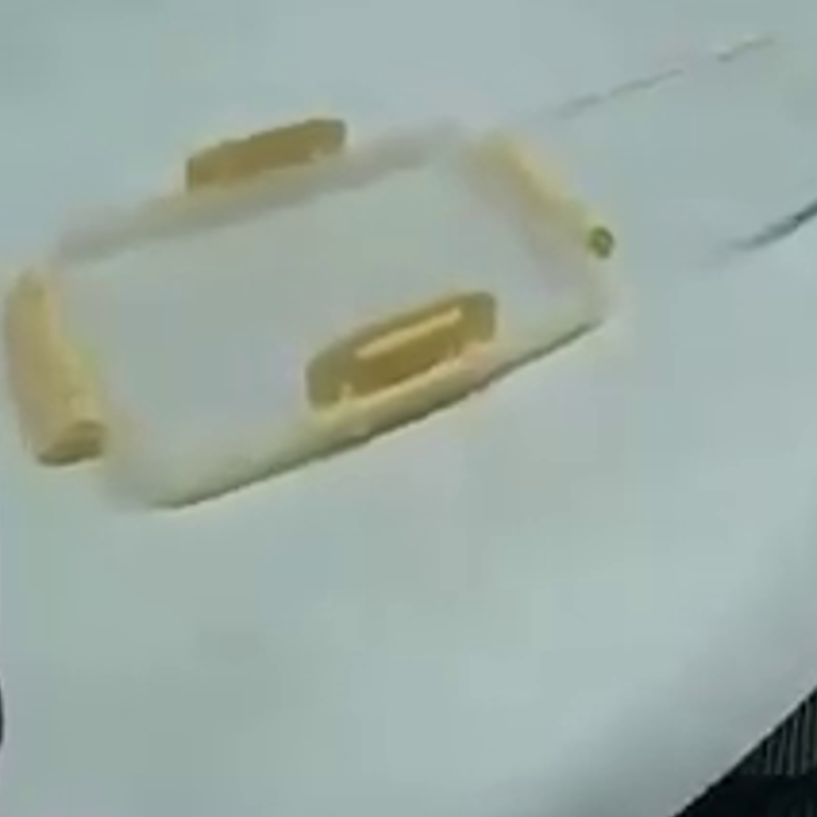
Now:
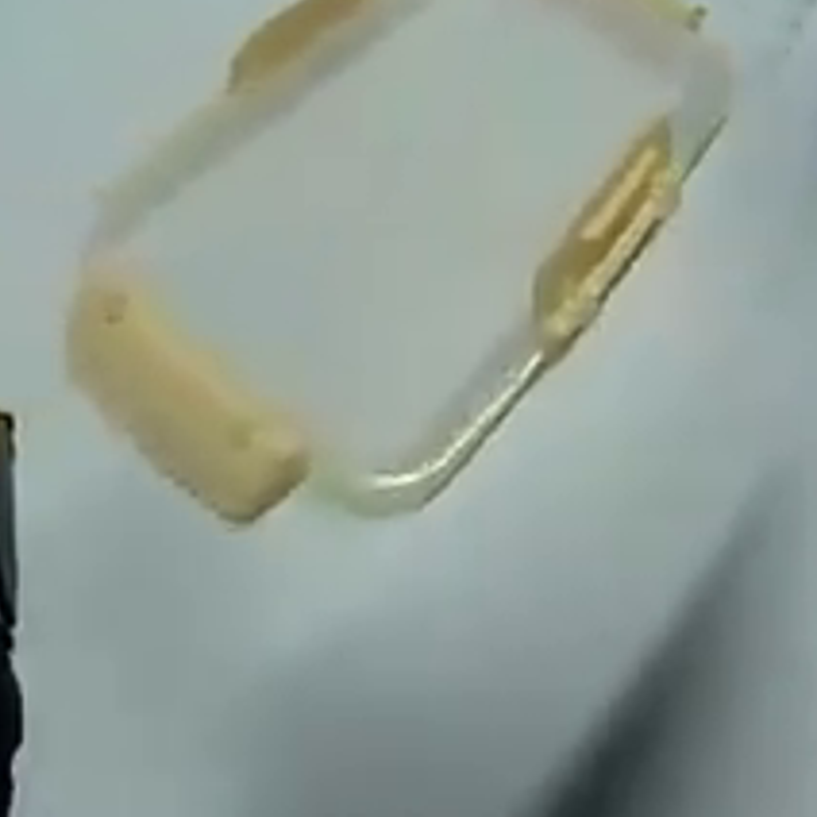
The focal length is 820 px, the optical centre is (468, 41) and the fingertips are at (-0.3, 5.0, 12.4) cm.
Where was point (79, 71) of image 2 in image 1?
[98, 149]
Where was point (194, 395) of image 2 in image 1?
[55, 365]
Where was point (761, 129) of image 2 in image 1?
[613, 345]
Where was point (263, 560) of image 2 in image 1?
[48, 490]
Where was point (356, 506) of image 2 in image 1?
[131, 485]
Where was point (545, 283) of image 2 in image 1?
[318, 379]
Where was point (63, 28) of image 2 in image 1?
[103, 117]
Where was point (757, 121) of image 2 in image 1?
[612, 338]
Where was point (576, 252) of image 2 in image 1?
[349, 364]
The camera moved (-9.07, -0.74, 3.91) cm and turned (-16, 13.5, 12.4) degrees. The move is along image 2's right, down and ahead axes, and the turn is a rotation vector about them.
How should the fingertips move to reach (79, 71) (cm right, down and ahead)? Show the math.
In image 1: (98, 149)
Lens distortion: large, but it has little effect on this depth
With the camera's turn undone = (98, 149) rotated by (16, -13.5, -12.4) degrees = (-148, 29)
Parallax in x = -148 - 79 = -227 px
Pixels from centre = -148 - 468 = -616 px
Depth = (focal length * move right - pixels from centre * move ahead) / parallax = (820 * (-9.07) - (-616) * 3.91) / (-227) = (-7437.4 - (-2408.56)) / (-227) = -5028.84 / (-227) = 22.2 cm
Right of the camera: about -11.5 cm
Down from the camera: about 0.9 cm
From the fingertips = (right, down, depth) - fingertips = (-11.5, 0.9, 22.2) - (-0.3, 5.0, 12.4) = (-11.2, -4.1, 9.8) cm
Between the fingers? no
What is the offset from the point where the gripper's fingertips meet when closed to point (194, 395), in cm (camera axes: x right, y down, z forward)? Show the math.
In image 1: (55, 365)
Lens distortion: too large to triangulate
Estimated depth: about 15.2 cm
Right of the camera: about -5.7 cm
Down from the camera: about 7.3 cm
From the fingertips = (right, down, depth) - fingertips = (-5.7, 7.3, 15.2) - (-0.3, 5.0, 12.4) = (-5.4, 2.3, 2.8) cm
Between the fingers? no
